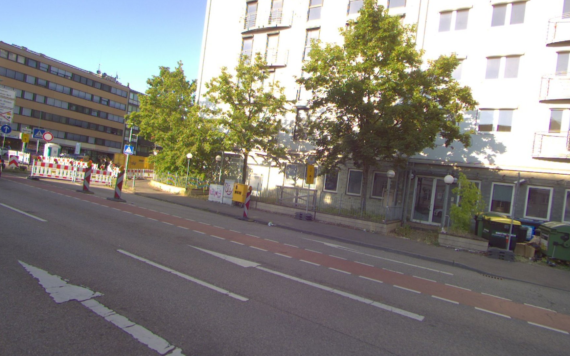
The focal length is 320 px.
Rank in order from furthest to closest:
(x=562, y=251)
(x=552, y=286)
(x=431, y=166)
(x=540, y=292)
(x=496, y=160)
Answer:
(x=431, y=166)
(x=496, y=160)
(x=562, y=251)
(x=552, y=286)
(x=540, y=292)

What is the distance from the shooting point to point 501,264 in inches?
420

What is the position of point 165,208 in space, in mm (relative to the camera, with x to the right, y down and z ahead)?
(-5399, 1307, 14647)

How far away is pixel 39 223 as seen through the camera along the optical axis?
23.9 feet

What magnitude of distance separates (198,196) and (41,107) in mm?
57605

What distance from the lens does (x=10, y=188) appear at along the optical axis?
13.6m

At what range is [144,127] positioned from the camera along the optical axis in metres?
24.7

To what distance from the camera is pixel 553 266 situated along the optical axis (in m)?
11.0

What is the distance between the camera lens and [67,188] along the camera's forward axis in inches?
678

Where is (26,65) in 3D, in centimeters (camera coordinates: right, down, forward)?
(-4569, -1913, 5808)

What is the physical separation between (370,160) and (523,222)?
23.5 ft

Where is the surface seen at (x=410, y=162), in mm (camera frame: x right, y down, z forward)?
(7455, -869, 19194)

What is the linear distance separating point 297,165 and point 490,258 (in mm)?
13912

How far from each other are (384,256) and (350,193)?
11.4 m

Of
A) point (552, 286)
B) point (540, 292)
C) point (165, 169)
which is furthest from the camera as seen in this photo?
point (165, 169)

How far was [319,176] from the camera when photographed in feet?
60.7

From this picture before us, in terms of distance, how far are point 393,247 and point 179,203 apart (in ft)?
36.1

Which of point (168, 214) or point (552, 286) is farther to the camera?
point (168, 214)

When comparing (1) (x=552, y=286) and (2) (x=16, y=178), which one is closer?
(1) (x=552, y=286)

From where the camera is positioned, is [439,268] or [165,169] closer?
[439,268]

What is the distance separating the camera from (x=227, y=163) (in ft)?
86.1

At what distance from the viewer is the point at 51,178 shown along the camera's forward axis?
20.8 metres

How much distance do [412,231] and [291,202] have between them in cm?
660
